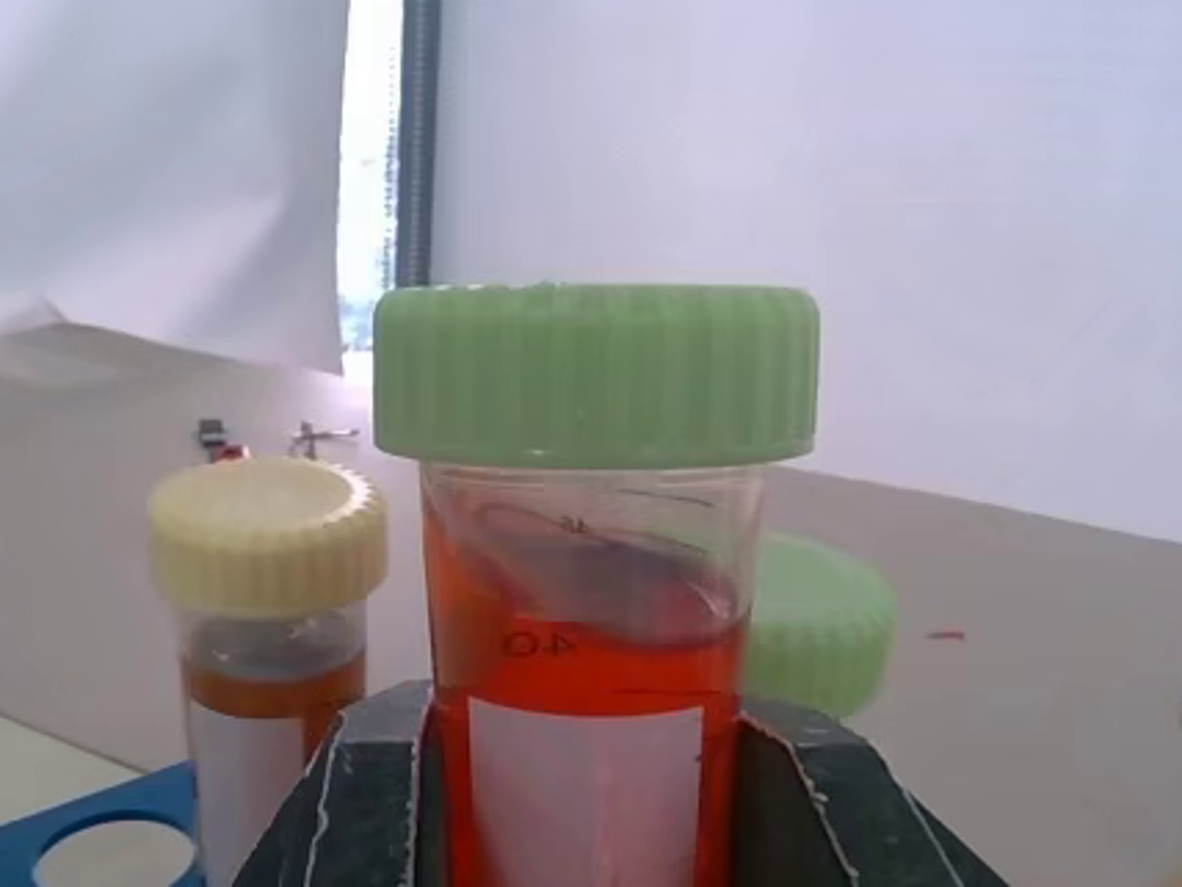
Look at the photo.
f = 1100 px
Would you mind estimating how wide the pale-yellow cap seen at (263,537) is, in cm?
About 3.1 cm.
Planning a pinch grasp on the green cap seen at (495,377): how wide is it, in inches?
About 0.5 in.
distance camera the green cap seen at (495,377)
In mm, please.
About 73 mm.
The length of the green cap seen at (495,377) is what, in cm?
About 3.1 cm.
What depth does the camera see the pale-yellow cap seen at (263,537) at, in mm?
About 138 mm.
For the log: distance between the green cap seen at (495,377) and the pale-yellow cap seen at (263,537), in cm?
About 7.2 cm.
